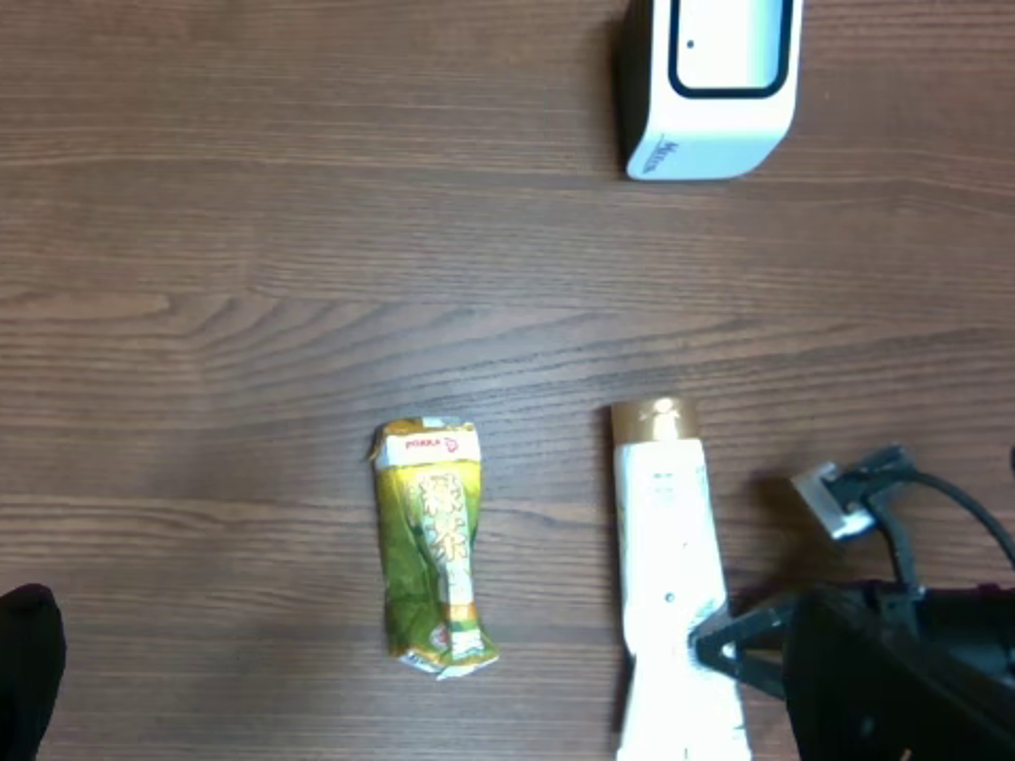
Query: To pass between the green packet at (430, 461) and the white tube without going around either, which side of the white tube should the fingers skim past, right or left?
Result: Left.
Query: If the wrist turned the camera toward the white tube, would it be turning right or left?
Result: Right.
